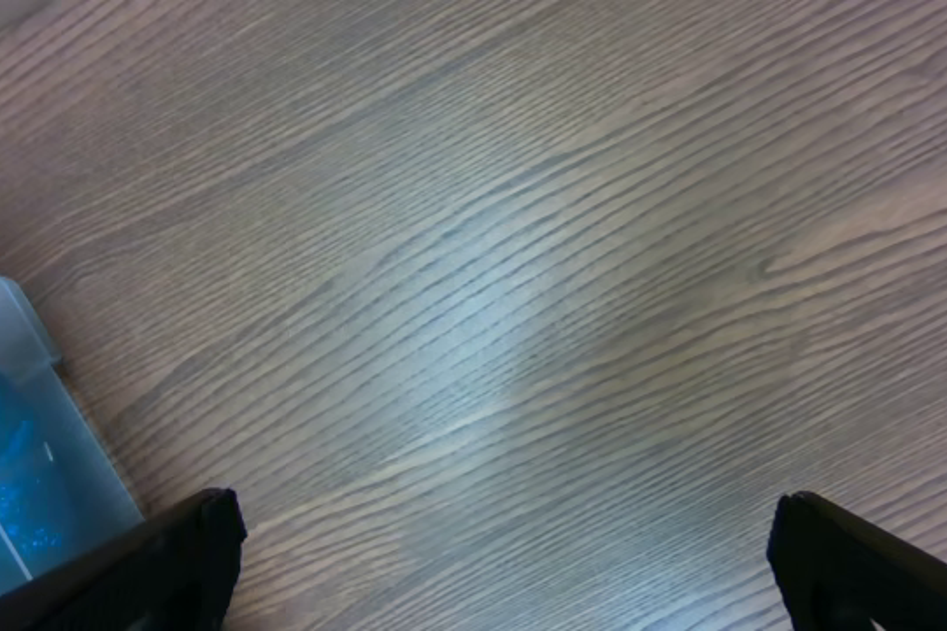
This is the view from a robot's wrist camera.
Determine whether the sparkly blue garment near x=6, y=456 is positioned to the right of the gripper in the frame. no
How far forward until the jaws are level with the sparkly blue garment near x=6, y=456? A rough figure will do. 0.18 m
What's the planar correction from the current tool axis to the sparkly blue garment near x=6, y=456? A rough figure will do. 0.28 m left, 0.13 m down
